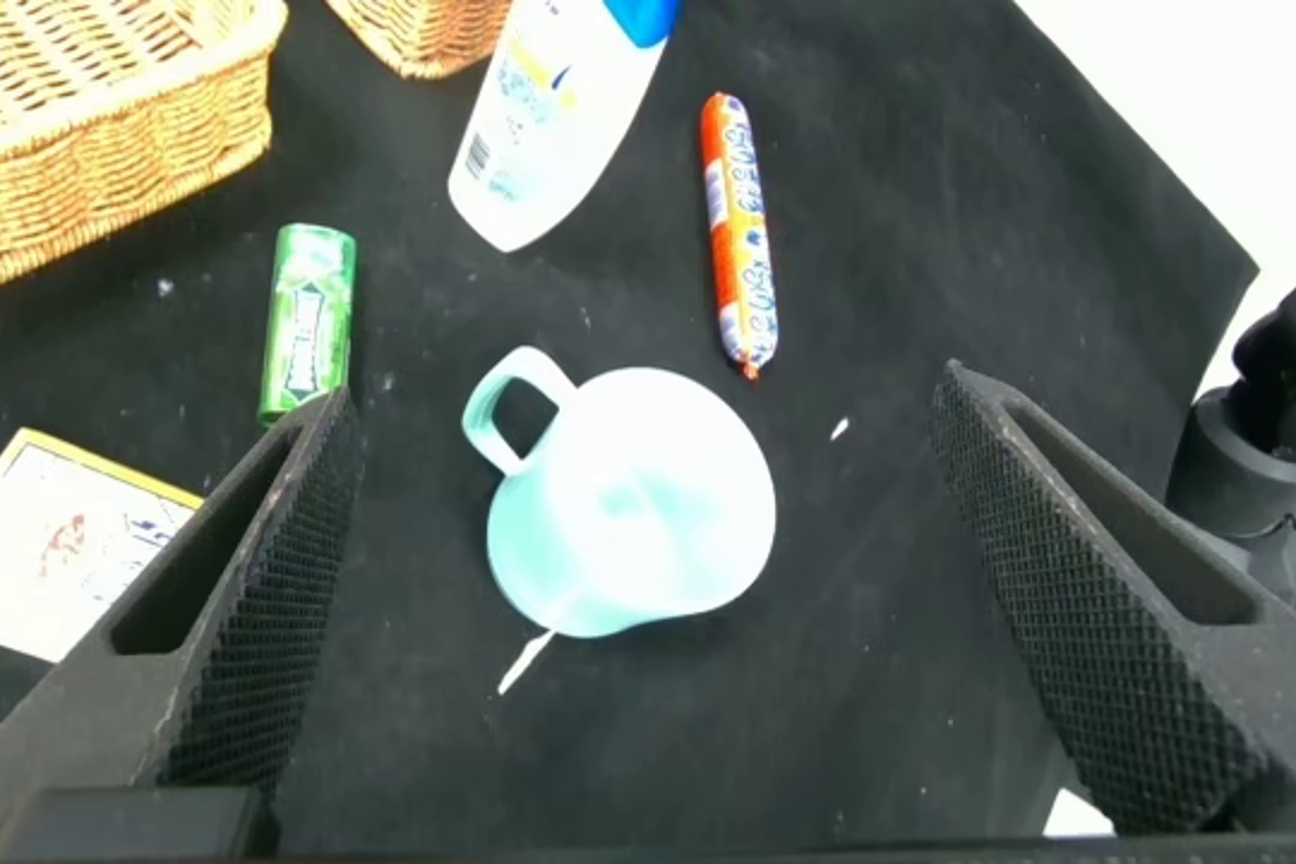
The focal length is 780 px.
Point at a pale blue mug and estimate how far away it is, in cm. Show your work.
Position in the image: (622, 519)
Edges: (602, 376), (650, 621)
Apparent size = sqrt((650 - 602)**2 + (621 - 376)**2) = 250 px
True size ~ 7.6 cm
Depth = focal length * true size / apparent size = 780 * 7.6 / 250 = 23.7 cm
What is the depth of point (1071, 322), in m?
0.514
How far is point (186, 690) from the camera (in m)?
0.069
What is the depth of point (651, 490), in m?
0.238
